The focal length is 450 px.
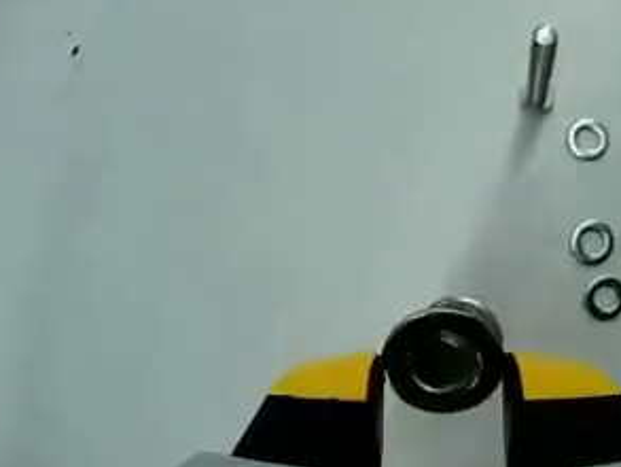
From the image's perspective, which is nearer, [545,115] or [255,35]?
[545,115]

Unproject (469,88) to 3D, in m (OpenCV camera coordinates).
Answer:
(0.073, -0.068, 0.193)

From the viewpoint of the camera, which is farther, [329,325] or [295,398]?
[329,325]

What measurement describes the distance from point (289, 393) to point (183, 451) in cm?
19.1

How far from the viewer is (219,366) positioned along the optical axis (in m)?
0.232

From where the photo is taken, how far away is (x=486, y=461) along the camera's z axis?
0.174 m

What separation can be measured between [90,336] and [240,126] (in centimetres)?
17.8

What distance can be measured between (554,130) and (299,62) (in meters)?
0.138

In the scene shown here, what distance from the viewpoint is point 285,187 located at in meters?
0.226

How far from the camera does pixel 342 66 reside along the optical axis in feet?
0.725

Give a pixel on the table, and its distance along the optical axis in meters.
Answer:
(259,62), 0.243 meters

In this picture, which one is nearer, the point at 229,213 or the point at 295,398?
the point at 295,398

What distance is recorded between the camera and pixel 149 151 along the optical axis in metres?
0.269

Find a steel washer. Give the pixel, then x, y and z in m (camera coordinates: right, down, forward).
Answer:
(393, 361), at (0.022, 0.037, 0.124)

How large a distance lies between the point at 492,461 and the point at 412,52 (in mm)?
201

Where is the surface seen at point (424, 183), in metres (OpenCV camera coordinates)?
(0.052, -0.022, 0.197)

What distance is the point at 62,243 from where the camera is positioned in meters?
0.299

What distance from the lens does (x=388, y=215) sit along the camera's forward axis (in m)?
0.203

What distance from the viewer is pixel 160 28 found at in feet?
0.934

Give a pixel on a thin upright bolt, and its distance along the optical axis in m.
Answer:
(541, 66), 0.142 m
